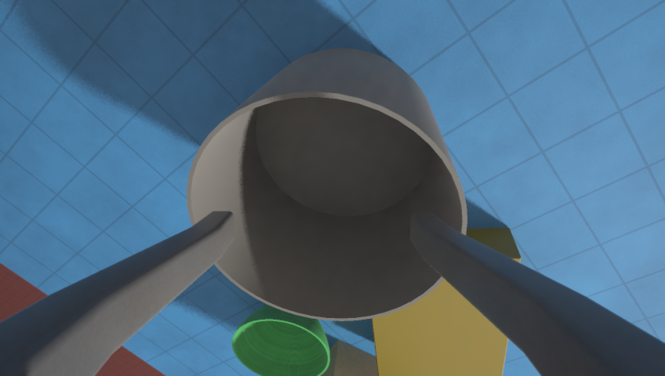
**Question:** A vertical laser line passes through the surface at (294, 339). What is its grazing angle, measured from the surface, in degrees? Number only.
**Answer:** 35

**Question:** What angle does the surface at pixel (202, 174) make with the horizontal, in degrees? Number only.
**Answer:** 87

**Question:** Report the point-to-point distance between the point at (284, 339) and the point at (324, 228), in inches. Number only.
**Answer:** 5.7

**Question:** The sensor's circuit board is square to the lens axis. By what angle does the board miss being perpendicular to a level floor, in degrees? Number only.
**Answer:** 57

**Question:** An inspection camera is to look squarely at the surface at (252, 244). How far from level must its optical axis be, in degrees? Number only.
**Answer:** 3

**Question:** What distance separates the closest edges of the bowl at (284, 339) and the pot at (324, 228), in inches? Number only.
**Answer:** 2.9

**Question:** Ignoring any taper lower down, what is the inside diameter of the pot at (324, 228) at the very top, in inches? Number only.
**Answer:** 4.9

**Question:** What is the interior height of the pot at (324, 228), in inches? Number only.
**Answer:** 3.5

